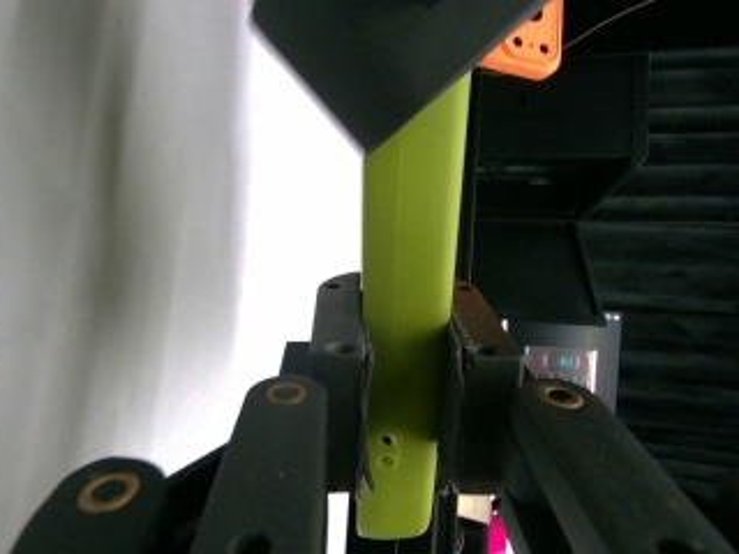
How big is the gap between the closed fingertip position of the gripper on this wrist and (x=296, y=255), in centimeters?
15.8

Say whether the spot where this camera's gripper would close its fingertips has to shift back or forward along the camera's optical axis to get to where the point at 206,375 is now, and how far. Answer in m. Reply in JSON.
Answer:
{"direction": "forward", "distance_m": 0.062}

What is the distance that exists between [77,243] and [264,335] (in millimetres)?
120

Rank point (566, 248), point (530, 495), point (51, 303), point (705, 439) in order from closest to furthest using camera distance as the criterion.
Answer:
point (530, 495) < point (51, 303) < point (566, 248) < point (705, 439)

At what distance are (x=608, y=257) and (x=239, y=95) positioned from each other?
2.091 meters

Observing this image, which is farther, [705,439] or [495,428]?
[705,439]

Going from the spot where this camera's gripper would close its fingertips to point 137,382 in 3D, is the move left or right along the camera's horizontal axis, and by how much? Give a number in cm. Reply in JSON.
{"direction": "left", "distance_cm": 6.8}

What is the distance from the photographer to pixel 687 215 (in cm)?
205.5

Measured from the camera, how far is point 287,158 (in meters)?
0.245

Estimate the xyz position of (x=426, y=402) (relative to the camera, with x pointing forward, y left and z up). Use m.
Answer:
(0.089, -0.010, -0.022)

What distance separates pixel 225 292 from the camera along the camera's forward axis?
18.6cm

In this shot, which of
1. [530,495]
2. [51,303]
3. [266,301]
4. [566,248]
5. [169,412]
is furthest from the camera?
[566,248]

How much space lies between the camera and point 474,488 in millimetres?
81

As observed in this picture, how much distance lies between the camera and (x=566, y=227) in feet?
4.815

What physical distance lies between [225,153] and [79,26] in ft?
0.241

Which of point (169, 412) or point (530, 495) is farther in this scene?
point (169, 412)

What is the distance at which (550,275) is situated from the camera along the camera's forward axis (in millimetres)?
1403

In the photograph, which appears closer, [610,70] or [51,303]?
[51,303]

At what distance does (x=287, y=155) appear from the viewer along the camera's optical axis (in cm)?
24.5

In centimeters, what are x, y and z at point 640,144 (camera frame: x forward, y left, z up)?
(118.6, -62.5, 30.7)

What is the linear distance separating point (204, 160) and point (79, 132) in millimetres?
57

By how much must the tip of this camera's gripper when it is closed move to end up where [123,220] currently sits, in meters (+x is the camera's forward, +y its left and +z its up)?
(0.015, 0.067, 0.023)

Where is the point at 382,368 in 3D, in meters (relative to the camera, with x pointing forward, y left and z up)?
(0.087, -0.002, -0.016)

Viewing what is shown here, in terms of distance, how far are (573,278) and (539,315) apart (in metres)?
0.151

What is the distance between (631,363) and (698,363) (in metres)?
0.252

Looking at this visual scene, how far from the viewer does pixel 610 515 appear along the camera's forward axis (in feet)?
0.162

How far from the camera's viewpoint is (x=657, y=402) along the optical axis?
1974 millimetres
